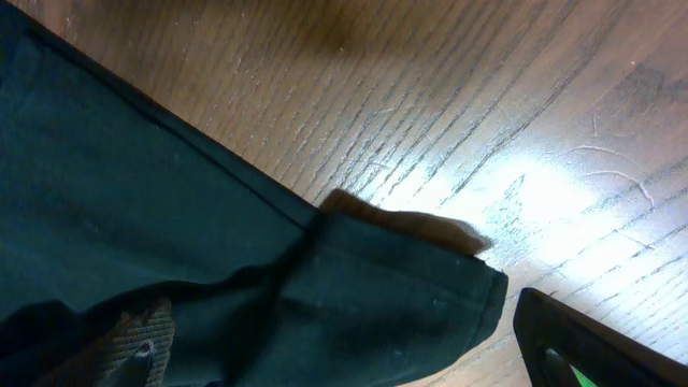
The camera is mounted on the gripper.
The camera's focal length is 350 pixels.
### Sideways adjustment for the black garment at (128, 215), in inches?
Left 4.0 in

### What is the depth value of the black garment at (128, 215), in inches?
Roughly 6.6 in

